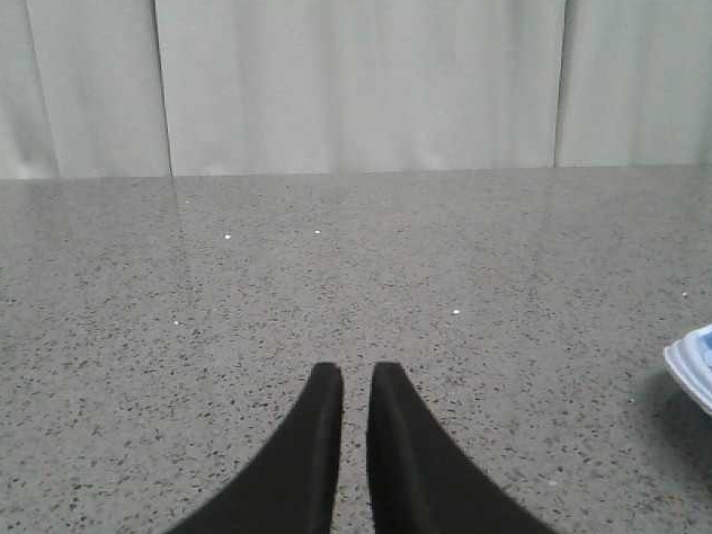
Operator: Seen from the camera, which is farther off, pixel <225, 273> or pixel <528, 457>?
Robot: pixel <225, 273>
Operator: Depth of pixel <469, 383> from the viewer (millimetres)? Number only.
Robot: 272
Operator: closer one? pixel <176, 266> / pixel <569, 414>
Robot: pixel <569, 414>
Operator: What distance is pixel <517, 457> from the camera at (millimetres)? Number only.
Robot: 228
